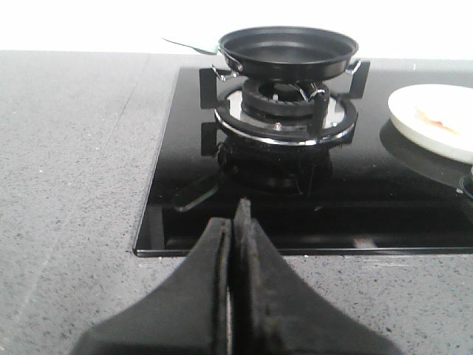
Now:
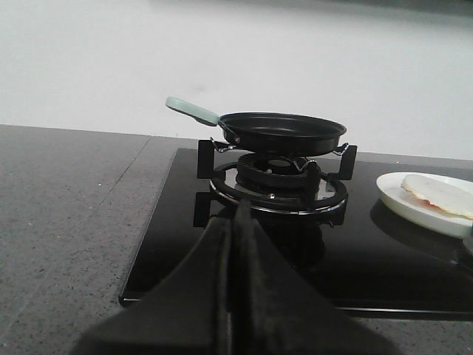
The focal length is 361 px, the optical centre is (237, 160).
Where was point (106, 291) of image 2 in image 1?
[121, 240]
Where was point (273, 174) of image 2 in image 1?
[279, 103]
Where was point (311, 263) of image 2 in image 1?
[316, 200]
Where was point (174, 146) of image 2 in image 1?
[176, 65]
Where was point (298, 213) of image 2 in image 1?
[305, 143]
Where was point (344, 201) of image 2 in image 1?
[353, 125]
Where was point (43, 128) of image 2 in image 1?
[38, 51]
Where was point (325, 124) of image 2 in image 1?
[336, 38]
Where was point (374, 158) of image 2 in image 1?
[390, 65]
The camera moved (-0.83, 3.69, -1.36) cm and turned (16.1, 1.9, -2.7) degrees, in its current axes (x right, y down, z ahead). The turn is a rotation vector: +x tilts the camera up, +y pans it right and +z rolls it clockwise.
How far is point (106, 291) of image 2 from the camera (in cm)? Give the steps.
Same point in image 1: (121, 240)
Lens distortion: small
Corrected for the turn = (121, 240) rotated by (-16.1, -1.9, 2.7) degrees = (87, 352)
Shift in y = 352 - 291 = 61 px
Pixels from centre = 352 - 160 = 192 px
Depth = (focal length * move down - pixels from centre * move ahead) / shift = (361 * 3.69 - 192 * (-1.36)) / 61 = (1332.09 - (-261.12)) / 61 = 1593.21 / 61 = 26.1 cm
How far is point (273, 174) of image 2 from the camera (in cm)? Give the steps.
Same point in image 1: (279, 103)
Lens distortion: small
Corrected for the turn = (279, 103) rotated by (-16.1, -1.9, 2.7) degrees = (267, 207)
Shift in y = 207 - 174 = 33 px
Pixels from centre = 207 - 160 = 47 px
Depth = (focal length * move down - pixels from centre * move ahead) / shift = (361 * 3.69 - 47 * (-1.36)) / 33 = (1332.09 - (-63.92)) / 33 = 1396.01 / 33 = 42.3 cm
